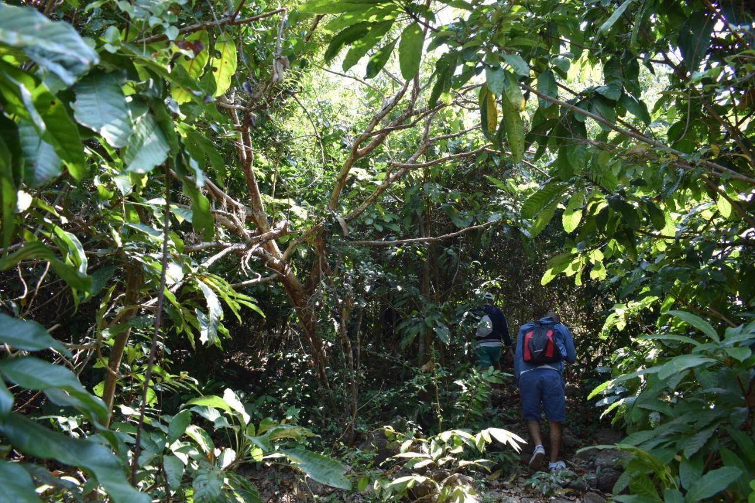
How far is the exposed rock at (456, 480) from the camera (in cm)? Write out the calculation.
Edge pixels: (442, 480), (473, 481)
Real size ≈ 19.5 cm
Size in the image = √((473 − 442)² + (481 − 480)²) = 31 px
Focal length ≈ 620 px
Distance = focal length × real size ÷ size in the image = 620 × 19.5 ÷ 31 = 390.0 cm
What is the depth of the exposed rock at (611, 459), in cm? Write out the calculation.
Edge pixels: (594, 457), (626, 458)
Real size ≈ 29.3 cm
Size in the image = √((626 − 594)² + (458 − 457)²) = 32 px
Distance = focal length × real size ÷ size in the image = 620 × 29.3 ÷ 32 = 567.7 cm
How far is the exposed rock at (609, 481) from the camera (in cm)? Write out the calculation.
Edge pixels: (612, 468), (600, 490)
Real size ≈ 21.4 cm
Size in the image = √((612 − 600)² + (490 − 468)²) = 25 px
Distance = focal length × real size ÷ size in the image = 620 × 21.4 ÷ 25 = 530.7 cm
